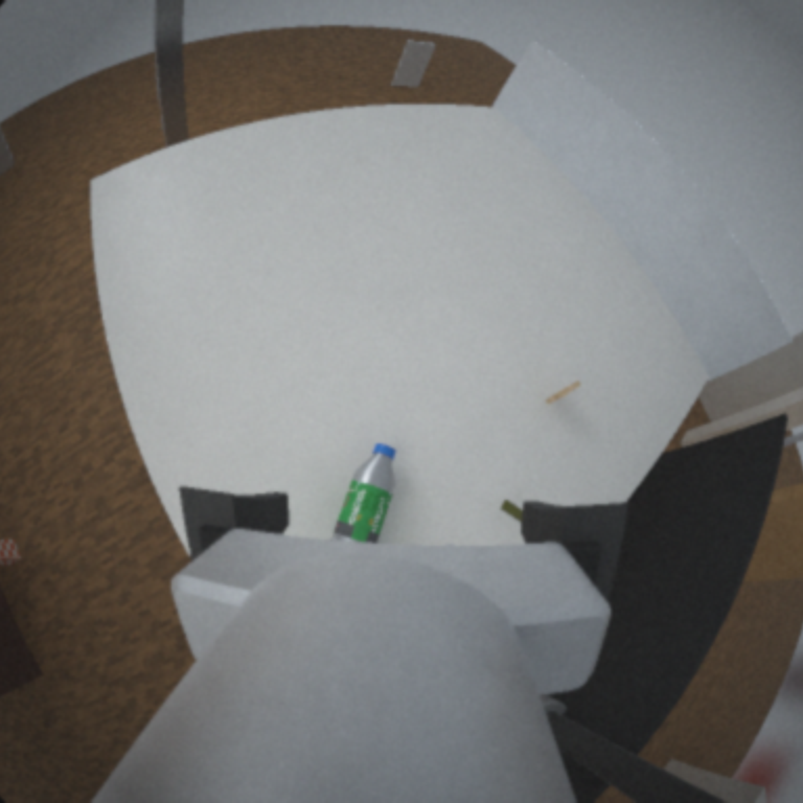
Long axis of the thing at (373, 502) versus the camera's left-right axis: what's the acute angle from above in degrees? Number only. 71
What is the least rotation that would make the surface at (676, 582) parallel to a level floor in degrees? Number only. 90
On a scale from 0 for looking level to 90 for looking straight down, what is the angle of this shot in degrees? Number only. 66
